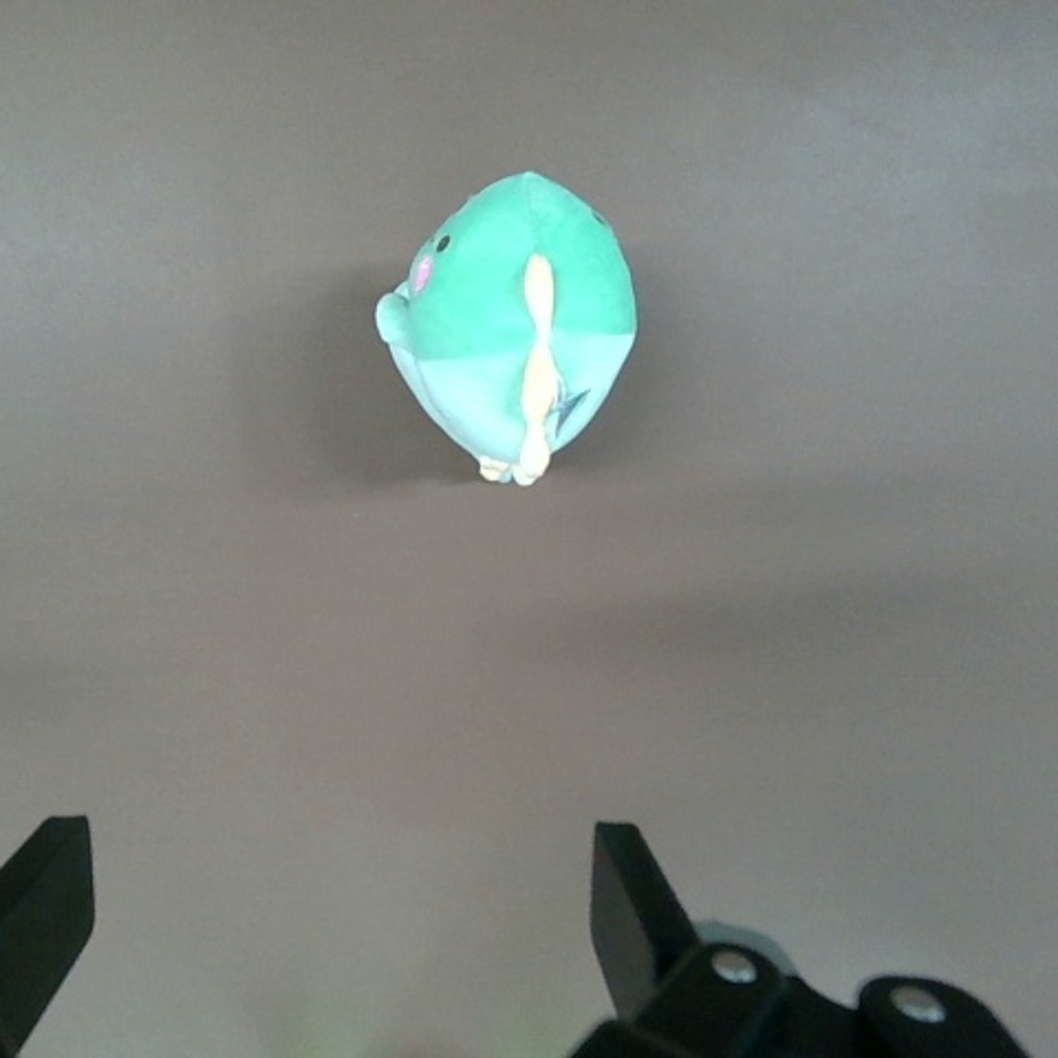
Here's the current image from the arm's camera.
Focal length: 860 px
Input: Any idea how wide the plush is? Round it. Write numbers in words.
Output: Twelve centimetres.
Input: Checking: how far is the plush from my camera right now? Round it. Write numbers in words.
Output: Thirty-six centimetres.
